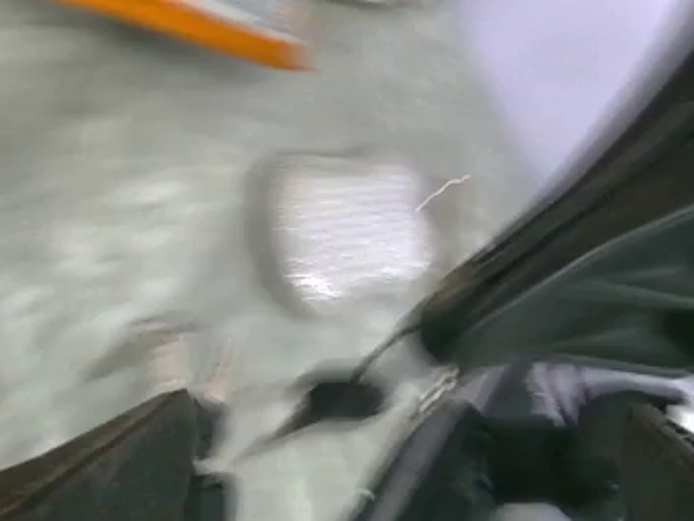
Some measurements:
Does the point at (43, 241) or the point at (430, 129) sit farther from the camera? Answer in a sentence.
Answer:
Of the two, the point at (43, 241) and the point at (430, 129), the farther is the point at (430, 129).
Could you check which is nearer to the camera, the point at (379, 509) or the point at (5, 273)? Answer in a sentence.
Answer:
Of the point at (379, 509) and the point at (5, 273), the one in front from the camera's view is the point at (5, 273).
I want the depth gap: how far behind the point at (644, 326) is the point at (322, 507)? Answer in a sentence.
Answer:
With the point at (644, 326) set to zero depth, the point at (322, 507) sits at 24.5 cm.
